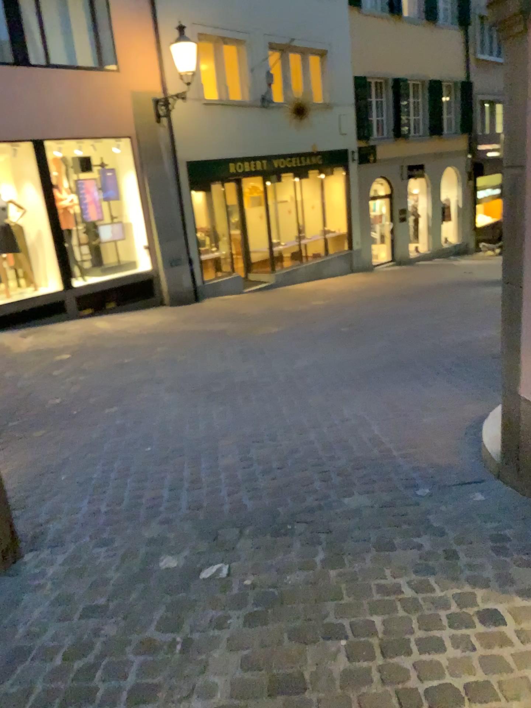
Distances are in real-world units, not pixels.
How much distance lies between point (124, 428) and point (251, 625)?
2417 mm

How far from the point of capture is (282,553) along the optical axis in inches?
98.5

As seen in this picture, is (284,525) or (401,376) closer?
(284,525)

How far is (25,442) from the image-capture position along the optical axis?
4164mm

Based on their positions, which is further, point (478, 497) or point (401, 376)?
point (401, 376)

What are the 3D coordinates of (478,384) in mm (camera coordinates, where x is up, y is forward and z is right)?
(-296, 4594, 1661)

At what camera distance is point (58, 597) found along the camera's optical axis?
236 centimetres

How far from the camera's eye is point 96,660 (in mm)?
1957

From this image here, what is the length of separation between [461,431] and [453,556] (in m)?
1.47

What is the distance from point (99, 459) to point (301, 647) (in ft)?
7.16

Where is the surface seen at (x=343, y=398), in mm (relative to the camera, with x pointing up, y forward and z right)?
(-397, 4520, 600)

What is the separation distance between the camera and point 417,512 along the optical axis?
2762 millimetres

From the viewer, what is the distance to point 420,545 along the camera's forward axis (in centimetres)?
246

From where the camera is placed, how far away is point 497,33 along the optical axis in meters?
2.43

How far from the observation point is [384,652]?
6.08ft

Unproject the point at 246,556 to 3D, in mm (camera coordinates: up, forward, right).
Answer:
(-890, 2514, -77)

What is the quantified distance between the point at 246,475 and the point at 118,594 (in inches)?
44.6

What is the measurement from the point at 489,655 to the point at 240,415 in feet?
8.86

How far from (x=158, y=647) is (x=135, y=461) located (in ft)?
5.68

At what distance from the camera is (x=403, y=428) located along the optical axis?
12.7ft
